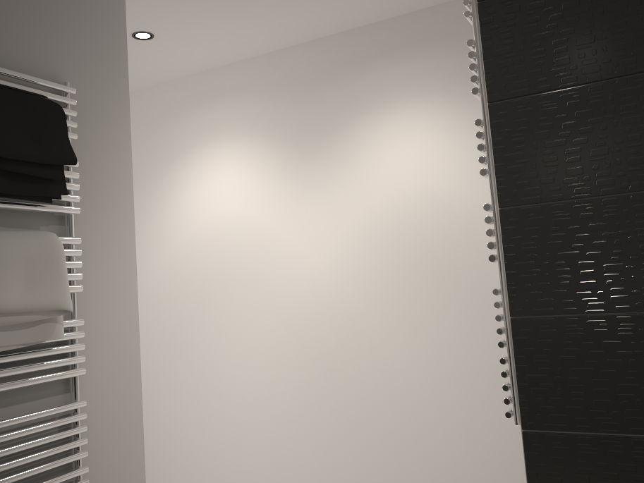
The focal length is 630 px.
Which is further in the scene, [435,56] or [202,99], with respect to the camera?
[202,99]

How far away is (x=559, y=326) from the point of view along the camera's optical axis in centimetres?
154

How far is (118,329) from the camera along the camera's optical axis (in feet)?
6.50

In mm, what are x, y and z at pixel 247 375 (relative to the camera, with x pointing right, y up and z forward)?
(-401, -725, 3424)

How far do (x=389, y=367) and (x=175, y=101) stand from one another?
6.56 feet

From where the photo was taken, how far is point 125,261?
2.03 metres

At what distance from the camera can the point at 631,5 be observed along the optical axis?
4.83 feet

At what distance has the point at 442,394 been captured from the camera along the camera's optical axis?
2.90 metres

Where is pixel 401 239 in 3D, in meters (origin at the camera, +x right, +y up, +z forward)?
(0.38, 0.01, 3.01)

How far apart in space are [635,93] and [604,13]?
21cm

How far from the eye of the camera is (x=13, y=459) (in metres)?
1.64

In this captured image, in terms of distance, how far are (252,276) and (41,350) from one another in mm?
1778

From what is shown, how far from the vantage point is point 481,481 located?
9.22 ft

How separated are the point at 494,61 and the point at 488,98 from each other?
0.32 feet

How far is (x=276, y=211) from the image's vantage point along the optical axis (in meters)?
3.36

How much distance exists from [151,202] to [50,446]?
7.31ft

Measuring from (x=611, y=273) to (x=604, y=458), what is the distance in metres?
0.44

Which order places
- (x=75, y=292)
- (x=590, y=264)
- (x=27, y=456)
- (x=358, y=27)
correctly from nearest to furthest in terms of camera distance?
1. (x=590, y=264)
2. (x=27, y=456)
3. (x=75, y=292)
4. (x=358, y=27)

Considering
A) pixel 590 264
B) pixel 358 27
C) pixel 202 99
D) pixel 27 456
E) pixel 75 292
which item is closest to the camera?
pixel 590 264

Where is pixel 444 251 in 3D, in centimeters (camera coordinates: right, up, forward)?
(57, -5, 291)

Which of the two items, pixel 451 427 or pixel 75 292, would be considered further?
pixel 451 427

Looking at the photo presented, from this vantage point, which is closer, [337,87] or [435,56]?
[435,56]

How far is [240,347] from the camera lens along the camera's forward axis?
11.3 feet
